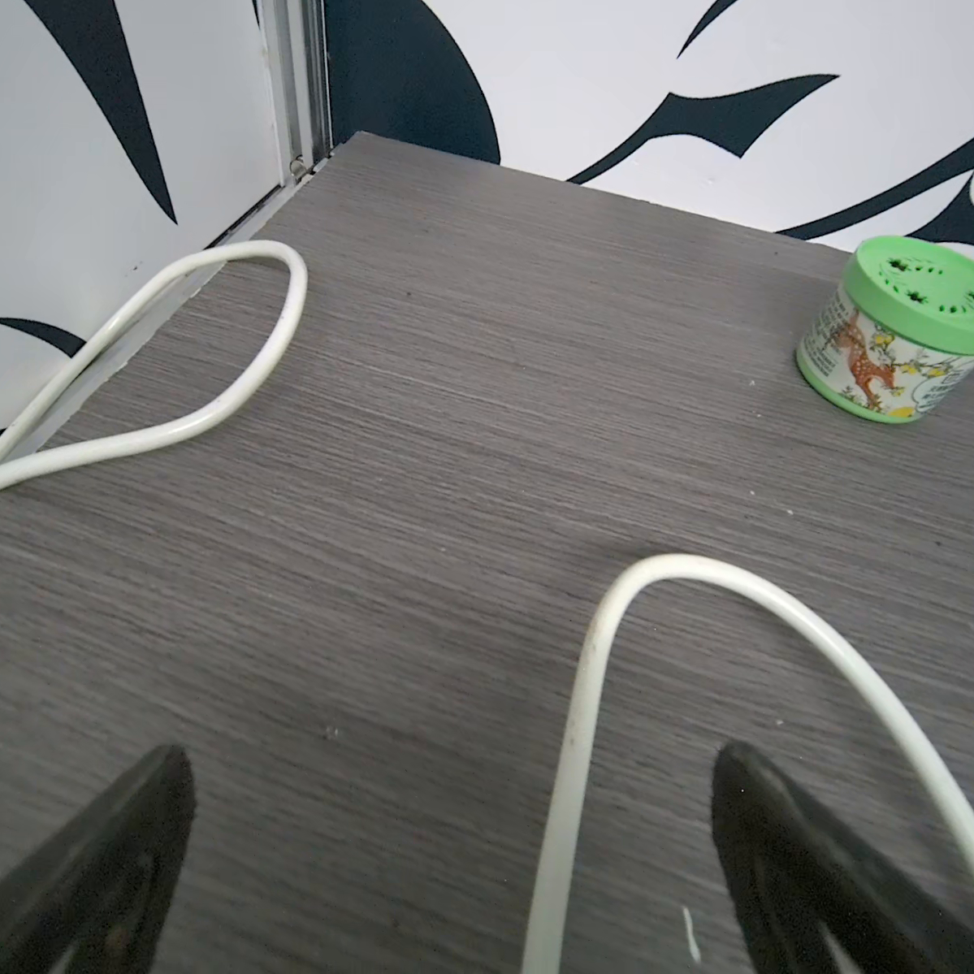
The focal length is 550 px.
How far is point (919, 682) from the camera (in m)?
0.18
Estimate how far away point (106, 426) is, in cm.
20.8
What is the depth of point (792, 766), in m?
0.15
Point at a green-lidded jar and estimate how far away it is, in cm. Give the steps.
Position in the image: (922, 312)
Edges: (861, 416), (960, 254)
Apparent size = sqrt((960 - 861)**2 + (416 - 254)**2) = 190 px
Physical size ~ 8.3 cm
Distance = focal length * physical size / apparent size = 550 * 8.3 / 190 = 24.0 cm
